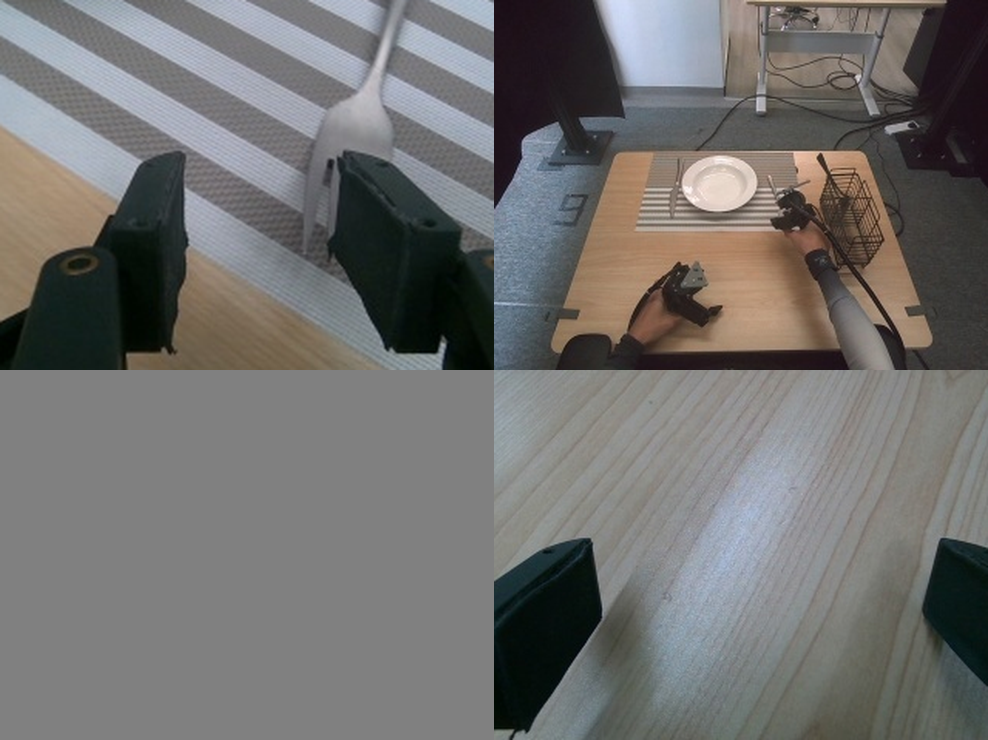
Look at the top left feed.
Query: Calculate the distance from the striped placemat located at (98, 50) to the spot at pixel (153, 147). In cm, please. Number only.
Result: 4.1
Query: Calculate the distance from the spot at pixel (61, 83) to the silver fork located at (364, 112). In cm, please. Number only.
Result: 9.9
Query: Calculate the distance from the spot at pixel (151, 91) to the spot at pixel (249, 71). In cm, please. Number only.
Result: 3.3
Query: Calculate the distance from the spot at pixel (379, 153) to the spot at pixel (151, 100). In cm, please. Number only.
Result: 7.3
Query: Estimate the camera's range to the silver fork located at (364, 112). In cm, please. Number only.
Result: 14.1
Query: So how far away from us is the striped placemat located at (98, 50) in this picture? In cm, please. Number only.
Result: 14.8
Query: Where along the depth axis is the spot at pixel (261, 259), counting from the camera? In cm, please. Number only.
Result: 13.4
